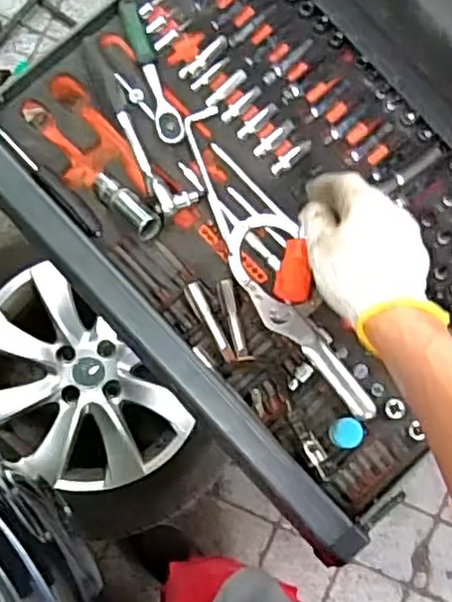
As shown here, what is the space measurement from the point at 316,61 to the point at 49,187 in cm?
30.3

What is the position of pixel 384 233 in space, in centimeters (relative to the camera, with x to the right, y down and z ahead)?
(12.7, -5.1, 55.2)

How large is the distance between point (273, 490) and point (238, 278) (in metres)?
0.20

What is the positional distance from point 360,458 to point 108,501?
2.209 ft

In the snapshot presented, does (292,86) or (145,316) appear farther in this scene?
(292,86)

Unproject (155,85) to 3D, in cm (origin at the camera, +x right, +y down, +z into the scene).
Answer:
(-7.1, -21.2, 69.9)

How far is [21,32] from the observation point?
1553mm

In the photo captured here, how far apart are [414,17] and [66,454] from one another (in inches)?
36.28

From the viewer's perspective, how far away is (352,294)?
514 millimetres

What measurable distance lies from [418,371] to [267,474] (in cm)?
20.2

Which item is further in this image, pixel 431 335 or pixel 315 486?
pixel 315 486

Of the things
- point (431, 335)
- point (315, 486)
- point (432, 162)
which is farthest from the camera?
point (432, 162)

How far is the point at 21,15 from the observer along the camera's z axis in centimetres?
156.5

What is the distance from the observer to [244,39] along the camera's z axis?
2.371 ft

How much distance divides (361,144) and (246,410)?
0.30 metres

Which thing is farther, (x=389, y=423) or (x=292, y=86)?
(x=292, y=86)

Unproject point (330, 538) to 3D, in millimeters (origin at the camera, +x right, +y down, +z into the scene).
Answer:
(94, 216, 591)

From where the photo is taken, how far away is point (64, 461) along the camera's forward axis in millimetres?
1186

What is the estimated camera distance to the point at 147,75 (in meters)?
0.70

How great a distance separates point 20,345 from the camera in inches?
48.59

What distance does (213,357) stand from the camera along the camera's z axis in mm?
651

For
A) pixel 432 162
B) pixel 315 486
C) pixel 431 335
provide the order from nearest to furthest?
pixel 431 335 → pixel 315 486 → pixel 432 162

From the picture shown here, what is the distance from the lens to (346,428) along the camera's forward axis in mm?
635
